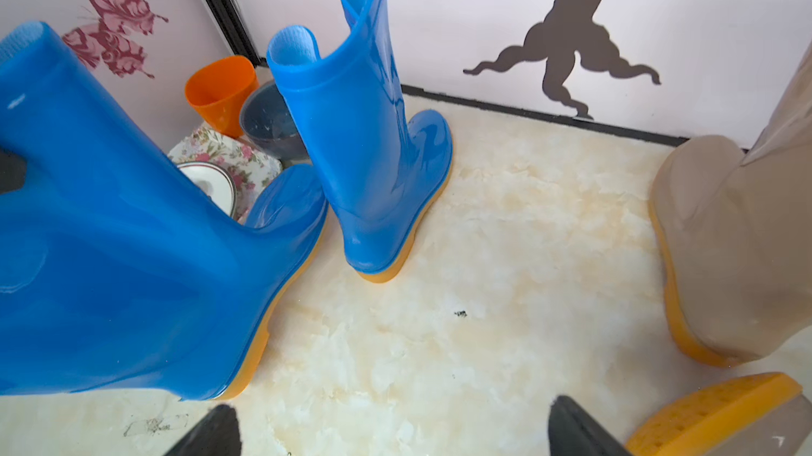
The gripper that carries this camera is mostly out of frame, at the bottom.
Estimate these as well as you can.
left or right from the gripper to the beige boot at pixel (792, 230): Right.
the blue rain boot at pixel (380, 157) depth along approach from the gripper tips: 212 mm.
the beige boot at pixel (792, 230) ahead of fingertips along the gripper's axis: 124 mm.
required lateral move for the blue rain boot at pixel (380, 157): Left.
